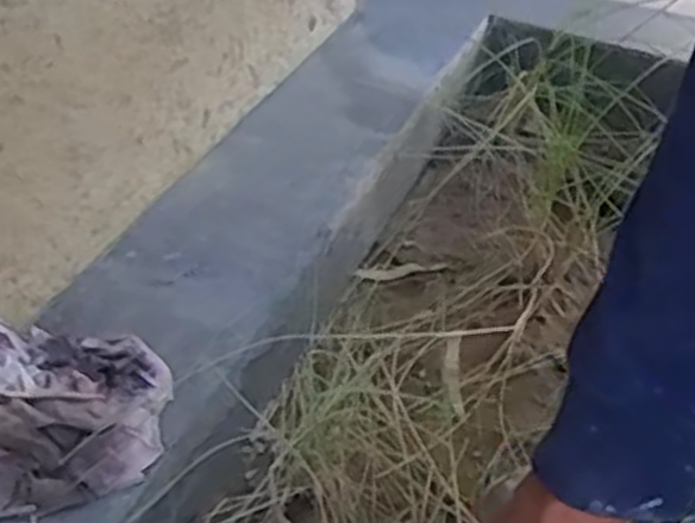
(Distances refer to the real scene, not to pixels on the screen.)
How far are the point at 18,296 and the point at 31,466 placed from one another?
14.4 centimetres

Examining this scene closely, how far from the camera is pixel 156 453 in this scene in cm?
58.3

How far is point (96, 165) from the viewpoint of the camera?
2.280 ft

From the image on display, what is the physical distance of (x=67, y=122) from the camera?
64.1cm

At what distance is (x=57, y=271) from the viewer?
2.261ft

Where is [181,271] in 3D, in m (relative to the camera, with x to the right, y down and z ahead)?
(-0.130, 0.007, 0.726)

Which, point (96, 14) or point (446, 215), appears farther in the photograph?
point (446, 215)

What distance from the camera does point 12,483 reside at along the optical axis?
21.76 inches

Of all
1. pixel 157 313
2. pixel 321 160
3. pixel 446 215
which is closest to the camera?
pixel 157 313

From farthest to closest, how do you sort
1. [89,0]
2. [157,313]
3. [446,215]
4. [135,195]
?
1. [446,215]
2. [135,195]
3. [157,313]
4. [89,0]

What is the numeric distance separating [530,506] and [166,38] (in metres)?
0.499

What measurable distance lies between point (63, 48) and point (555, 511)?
17.19 inches

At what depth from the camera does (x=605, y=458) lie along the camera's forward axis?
345mm

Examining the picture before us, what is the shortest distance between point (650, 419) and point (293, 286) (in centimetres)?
42.1

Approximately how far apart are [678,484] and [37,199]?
1.512ft

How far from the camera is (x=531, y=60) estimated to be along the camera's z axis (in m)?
1.058

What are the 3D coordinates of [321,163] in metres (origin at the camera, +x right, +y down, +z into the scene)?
(-0.024, -0.092, 0.873)

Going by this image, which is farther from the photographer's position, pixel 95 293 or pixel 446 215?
pixel 446 215

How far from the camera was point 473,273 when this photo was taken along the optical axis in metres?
0.916

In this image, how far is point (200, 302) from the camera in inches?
27.73

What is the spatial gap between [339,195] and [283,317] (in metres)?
0.162

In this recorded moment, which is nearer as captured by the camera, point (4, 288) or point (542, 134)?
point (4, 288)

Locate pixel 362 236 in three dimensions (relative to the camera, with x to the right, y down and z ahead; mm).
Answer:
(14, -24, 871)
